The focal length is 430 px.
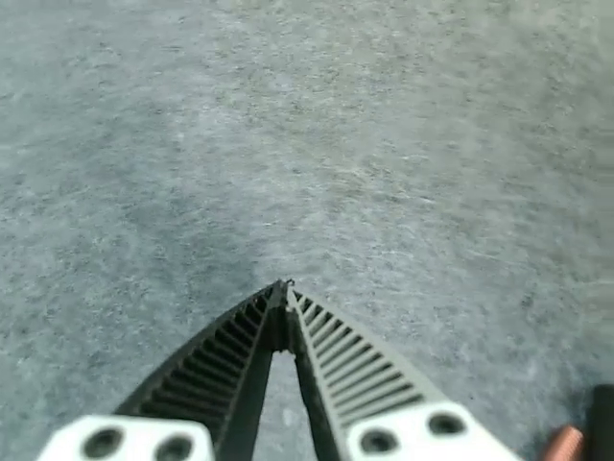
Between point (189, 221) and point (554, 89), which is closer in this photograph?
point (189, 221)

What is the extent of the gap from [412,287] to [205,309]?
9.1 cm

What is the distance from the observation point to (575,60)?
0.260m

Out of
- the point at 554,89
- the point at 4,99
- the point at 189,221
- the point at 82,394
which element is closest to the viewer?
the point at 82,394

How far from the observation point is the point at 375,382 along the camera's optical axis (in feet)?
0.290

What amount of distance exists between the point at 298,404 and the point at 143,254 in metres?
0.094

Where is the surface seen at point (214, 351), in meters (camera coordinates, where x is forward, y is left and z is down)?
(0.101, 0.021, 0.028)

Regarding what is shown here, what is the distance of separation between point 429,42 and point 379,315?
0.556 feet

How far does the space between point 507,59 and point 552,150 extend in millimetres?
65

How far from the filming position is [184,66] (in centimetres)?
24.2

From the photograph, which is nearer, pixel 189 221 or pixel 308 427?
pixel 308 427

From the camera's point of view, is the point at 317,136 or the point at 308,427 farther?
the point at 317,136

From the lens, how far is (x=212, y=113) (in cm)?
22.9

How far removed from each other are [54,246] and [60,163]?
0.044m

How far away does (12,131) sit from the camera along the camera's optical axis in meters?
0.217

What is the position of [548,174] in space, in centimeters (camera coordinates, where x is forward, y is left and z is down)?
(22.4, -12.4, -2.9)

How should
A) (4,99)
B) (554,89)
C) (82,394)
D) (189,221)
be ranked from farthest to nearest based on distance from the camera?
(554,89)
(4,99)
(189,221)
(82,394)

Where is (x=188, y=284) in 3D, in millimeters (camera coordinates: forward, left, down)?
(189, 52, 24)

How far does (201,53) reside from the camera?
0.810ft

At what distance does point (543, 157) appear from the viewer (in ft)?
0.749

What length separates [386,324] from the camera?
18.7cm

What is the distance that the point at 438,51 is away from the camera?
0.256 metres

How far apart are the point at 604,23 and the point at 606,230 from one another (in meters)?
0.154
